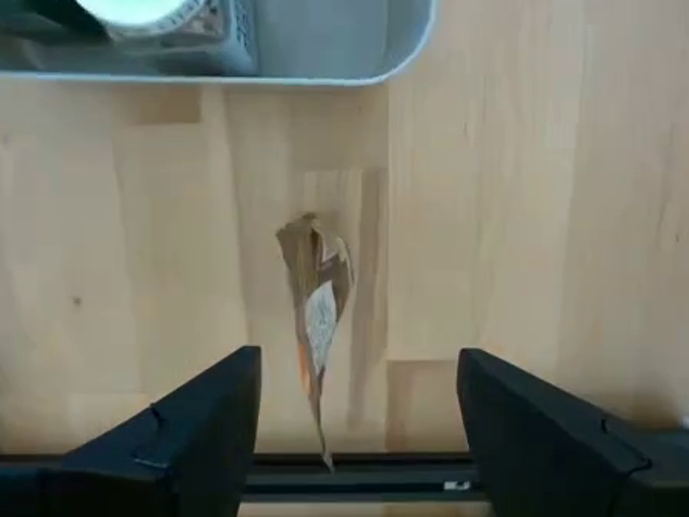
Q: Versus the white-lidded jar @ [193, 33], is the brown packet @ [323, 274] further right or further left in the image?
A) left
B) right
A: B
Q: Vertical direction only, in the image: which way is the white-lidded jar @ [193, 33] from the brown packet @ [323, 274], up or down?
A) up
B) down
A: A
